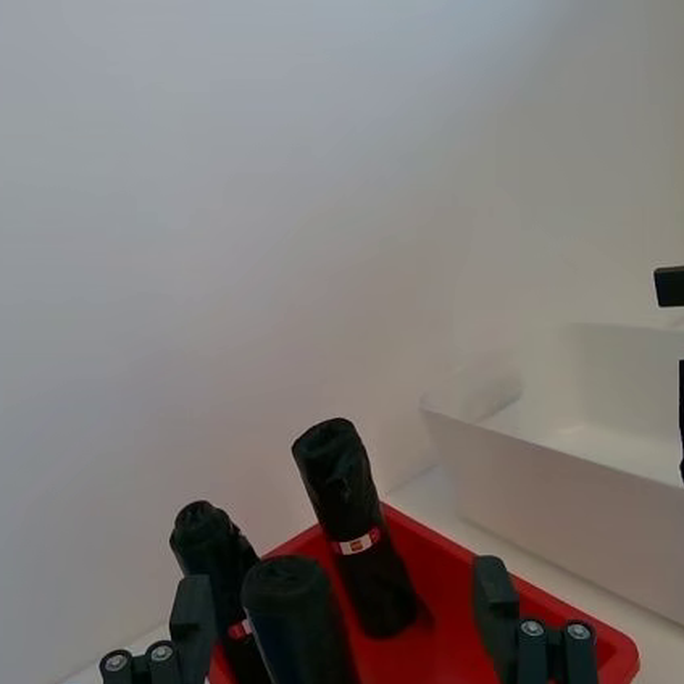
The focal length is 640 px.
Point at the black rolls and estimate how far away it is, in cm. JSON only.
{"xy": [305, 638], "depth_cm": 27.7}
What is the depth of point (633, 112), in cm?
70.9
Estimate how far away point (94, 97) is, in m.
0.447
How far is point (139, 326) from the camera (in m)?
0.490
